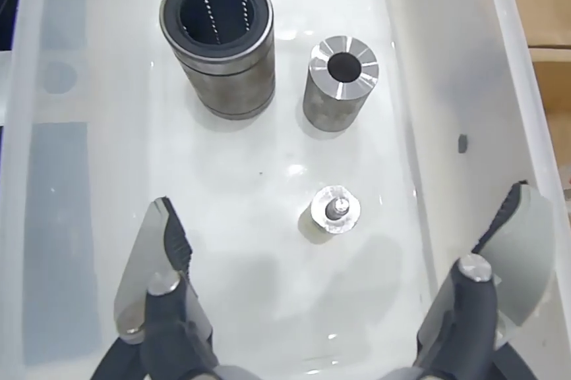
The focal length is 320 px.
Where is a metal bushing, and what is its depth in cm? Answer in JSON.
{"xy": [215, 16], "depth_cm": 15.3}
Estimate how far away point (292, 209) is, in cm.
20.2
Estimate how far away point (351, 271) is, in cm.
20.0
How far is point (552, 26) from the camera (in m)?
0.25
